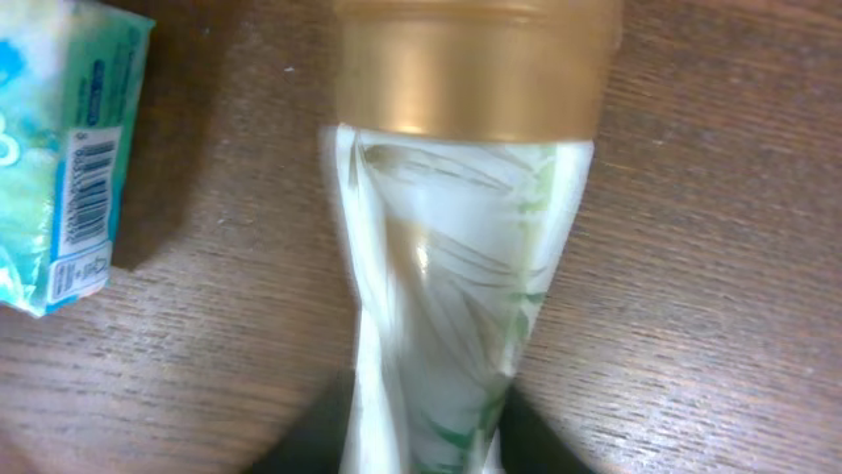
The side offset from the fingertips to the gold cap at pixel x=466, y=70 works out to 0.01m right.
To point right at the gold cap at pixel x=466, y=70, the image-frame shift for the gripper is up.
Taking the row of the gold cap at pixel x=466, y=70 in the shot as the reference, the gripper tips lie below it.
